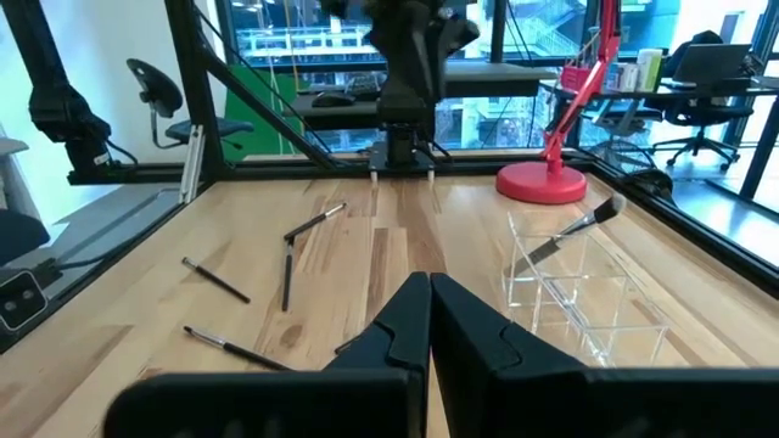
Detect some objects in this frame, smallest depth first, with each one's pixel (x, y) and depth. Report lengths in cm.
- black makeup brush: [612, 207], 32.8 cm
- clear acrylic organizer: [578, 299], 39.6 cm
- red desk lamp: [549, 181], 64.4 cm
- black office chair: [20, 234], 122.2 cm
- black office chair: [163, 96], 195.7 cm
- computer monitor: [705, 63], 223.0 cm
- black office chair: [702, 114], 298.0 cm

